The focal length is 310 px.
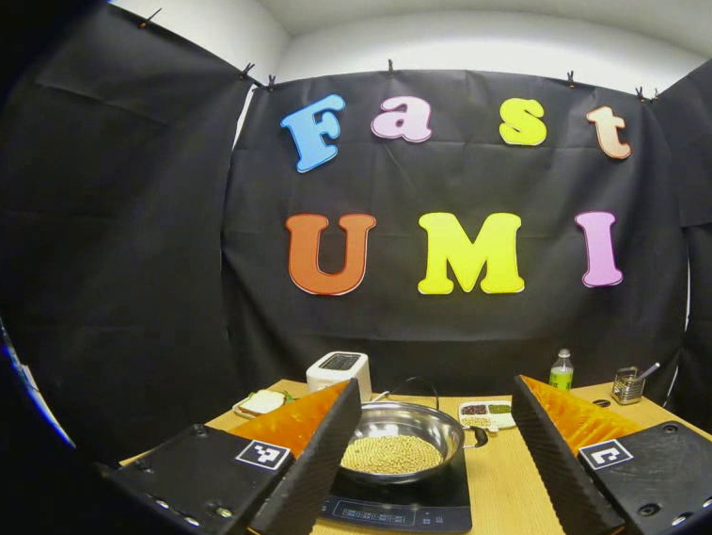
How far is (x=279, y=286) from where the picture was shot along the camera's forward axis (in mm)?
1019

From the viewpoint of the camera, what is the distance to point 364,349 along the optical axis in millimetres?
942

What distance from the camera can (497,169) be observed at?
0.877 m

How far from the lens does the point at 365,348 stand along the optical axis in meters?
0.942

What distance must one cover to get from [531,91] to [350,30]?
1.219 metres

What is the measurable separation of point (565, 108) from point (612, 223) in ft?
1.821

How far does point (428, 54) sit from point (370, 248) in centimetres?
108.8

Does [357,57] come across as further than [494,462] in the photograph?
Yes

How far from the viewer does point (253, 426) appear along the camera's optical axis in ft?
0.330

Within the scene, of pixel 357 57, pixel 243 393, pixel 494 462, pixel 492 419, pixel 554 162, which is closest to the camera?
pixel 494 462

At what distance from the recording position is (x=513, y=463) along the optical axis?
0.383 metres

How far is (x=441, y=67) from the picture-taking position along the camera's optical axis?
1.011 m

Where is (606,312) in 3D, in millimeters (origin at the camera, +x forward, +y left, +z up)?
(704, -779, -183)

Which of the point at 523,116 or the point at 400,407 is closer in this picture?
the point at 400,407

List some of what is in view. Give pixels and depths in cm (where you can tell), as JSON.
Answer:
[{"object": "bottle", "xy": [561, 371], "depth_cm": 52.6}, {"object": "induction cooktop", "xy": [400, 506]}]

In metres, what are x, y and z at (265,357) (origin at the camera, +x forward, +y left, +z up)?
(1.020, 0.344, -0.362)

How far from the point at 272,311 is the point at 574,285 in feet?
3.311

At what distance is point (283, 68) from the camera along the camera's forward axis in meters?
1.333
